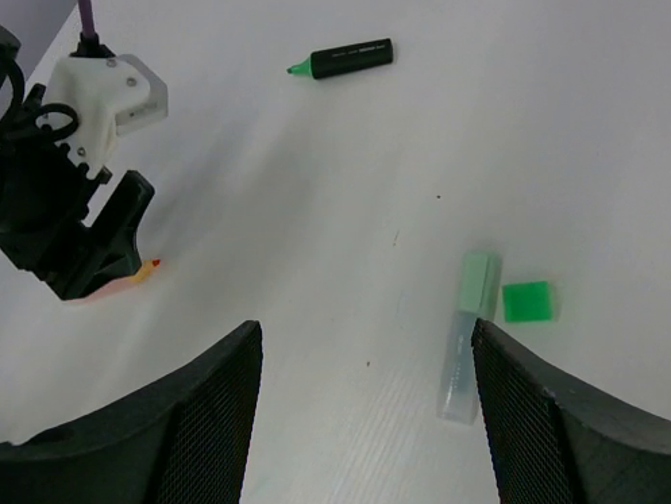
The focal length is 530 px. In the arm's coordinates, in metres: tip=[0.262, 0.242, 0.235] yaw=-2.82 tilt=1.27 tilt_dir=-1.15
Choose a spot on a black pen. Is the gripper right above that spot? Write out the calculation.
Black pen: at (350, 60)
Going straight down, the gripper lands at: (474, 414)
Offset right in the image: about -0.080 m
Offset up in the image: about 0.303 m
Image right, in the arm's axes = (cos(yaw), sin(yaw)) = (cos(-2.82), sin(-2.82)) = (-0.949, -0.316)
Image up, in the arm's axes = (-sin(yaw), cos(yaw)) = (0.316, -0.949)
Move = offset right * image right + offset up * image up = -0.080 * (-0.949, -0.316) + 0.303 * (0.316, -0.949) = (0.172, -0.262) m
Target = tip + move = (0.262, 0.242) + (0.172, -0.262) = (0.434, -0.020) m
Length of the move = sqrt(0.172^2 + (-0.262)^2) = 0.313 m
Lined up (within 0.02 m)? 0.313 >= 0.02, so no
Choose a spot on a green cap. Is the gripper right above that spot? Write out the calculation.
Green cap: at (527, 301)
Going straight down, the gripper lands at: (474, 414)
Offset right in the image: about 0.042 m
Offset up in the image: about 0.069 m
Image right, in the arm's axes = (cos(yaw), sin(yaw)) = (cos(-2.82), sin(-2.82)) = (-0.949, -0.316)
Image up, in the arm's axes = (-sin(yaw), cos(yaw)) = (0.316, -0.949)
Move = offset right * image right + offset up * image up = 0.042 * (-0.949, -0.316) + 0.069 * (0.316, -0.949) = (-0.018, -0.079) m
Target = tip + move = (0.262, 0.242) + (-0.018, -0.079) = (0.244, 0.163) m
Length of the move = sqrt((-0.018)^2 + (-0.079)^2) = 0.081 m
Lined up (within 0.02 m)? 0.081 >= 0.02, so no
